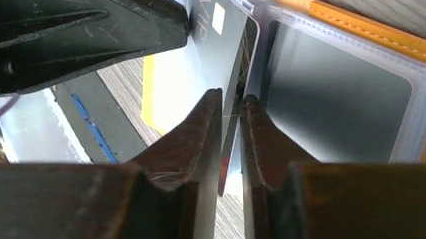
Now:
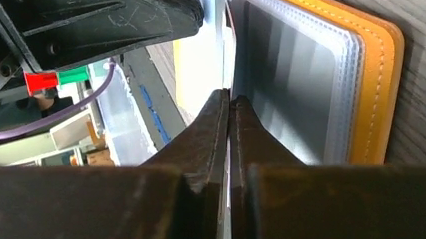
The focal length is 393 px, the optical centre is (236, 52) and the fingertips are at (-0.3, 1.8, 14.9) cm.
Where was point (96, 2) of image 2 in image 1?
[71, 12]
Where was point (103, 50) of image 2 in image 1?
[77, 67]
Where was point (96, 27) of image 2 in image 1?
[67, 40]
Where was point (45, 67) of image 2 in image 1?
[3, 90]
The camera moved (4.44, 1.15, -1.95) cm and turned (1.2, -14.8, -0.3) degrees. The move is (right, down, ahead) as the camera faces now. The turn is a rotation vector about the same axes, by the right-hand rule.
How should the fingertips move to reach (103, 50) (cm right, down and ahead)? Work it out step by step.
Match in image 1: (77, 67)
Lens distortion: small
Without the rotation = (77, 67) rotated by (-1.2, 14.8, 0.3) degrees = (186, 74)
Parallax in x = 186 - 103 = 83 px
Pixels from centre = 186 - 236 = -50 px
Depth = (focal length × move right - pixels from centre × move ahead) / parallax = (393 × 4.44 - (-50) × (-1.95)) / 83 = (1744.92 - 97.5) / 83 = 1647.42 / 83 = 19.8 cm
Right of the camera = (x - centre x) × depth / focal length = (103 - 236) × 19.8 / 393 = -6.7 cm
Down from the camera = (y - centre y) × depth / focal length = (50 - 52) × 19.8 / 393 = -0.1 cm
From the fingertips = (right, down, depth) - fingertips = (-6.7, -0.1, 19.8) - (-0.3, 1.8, 14.9) = (-6.4, -1.9, 4.9) cm
Would the fingertips close on that exact spot? no
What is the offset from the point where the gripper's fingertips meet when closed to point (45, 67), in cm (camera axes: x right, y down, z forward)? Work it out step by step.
Match in image 1: (3, 90)
Lens distortion: small
Without the rotation = (3, 90) rotated by (-1.2, 14.8, 0.3) degrees = (124, 93)
Parallax in x = 124 - 45 = 79 px
Pixels from centre = 124 - 236 = -112 px
Depth = (focal length × move right - pixels from centre × move ahead) / parallax = (393 × 4.44 - (-112) × (-1.95)) / 79 = (1744.92 - 218.4) / 79 = 1526.52 / 79 = 19.3 cm
Right of the camera = (x - centre x) × depth / focal length = (45 - 236) × 19.3 / 393 = -9.4 cm
Down from the camera = (y - centre y) × depth / focal length = (67 - 52) × 19.3 / 393 = 0.7 cm
From the fingertips = (right, down, depth) - fingertips = (-9.4, 0.7, 19.3) - (-0.3, 1.8, 14.9) = (-9.1, -1.1, 4.4) cm
Would the fingertips close on that exact spot? no
